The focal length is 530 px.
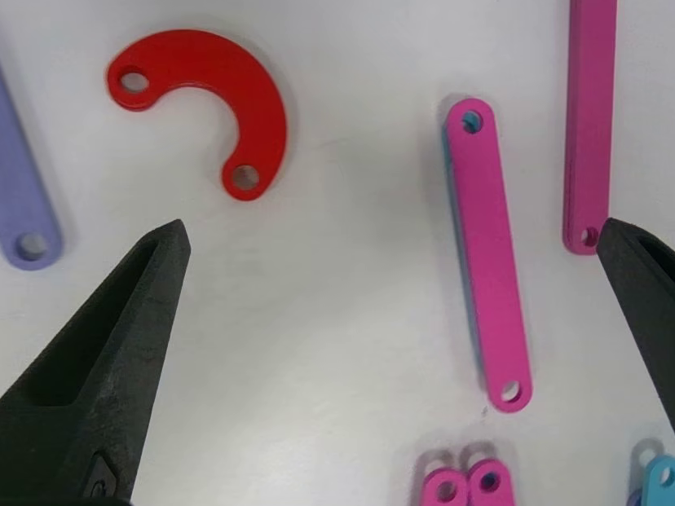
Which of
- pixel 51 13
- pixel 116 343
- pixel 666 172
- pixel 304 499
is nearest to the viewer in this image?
pixel 116 343

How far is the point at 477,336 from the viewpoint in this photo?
8.83 inches

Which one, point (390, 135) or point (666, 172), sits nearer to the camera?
point (390, 135)

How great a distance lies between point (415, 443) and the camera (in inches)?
8.75

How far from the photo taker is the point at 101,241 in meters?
0.195

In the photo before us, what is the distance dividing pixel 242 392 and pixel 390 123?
0.122 m

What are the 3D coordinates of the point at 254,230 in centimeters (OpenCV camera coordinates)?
(-3.2, -0.9, 20.5)

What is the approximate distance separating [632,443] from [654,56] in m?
0.181

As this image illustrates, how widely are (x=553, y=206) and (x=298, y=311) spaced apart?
12.0 cm

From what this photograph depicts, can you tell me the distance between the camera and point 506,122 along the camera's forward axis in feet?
0.727

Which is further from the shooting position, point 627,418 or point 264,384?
point 627,418

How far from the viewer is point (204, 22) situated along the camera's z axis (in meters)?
0.197

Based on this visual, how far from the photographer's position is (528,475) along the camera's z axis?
23.4cm

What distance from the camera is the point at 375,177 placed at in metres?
0.212

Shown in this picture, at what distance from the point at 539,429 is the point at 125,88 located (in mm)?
221

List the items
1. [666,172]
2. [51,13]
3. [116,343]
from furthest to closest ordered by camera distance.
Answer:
[666,172] > [51,13] > [116,343]

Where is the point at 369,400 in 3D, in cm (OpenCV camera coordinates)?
(1.4, 6.1, 21.7)

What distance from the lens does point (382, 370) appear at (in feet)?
0.714

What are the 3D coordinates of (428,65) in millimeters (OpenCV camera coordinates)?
(37, -76, 214)

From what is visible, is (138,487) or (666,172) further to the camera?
(666,172)

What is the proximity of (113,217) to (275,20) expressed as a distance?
0.095 metres

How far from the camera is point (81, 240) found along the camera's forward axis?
0.634 ft

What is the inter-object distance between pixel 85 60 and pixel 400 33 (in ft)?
0.389
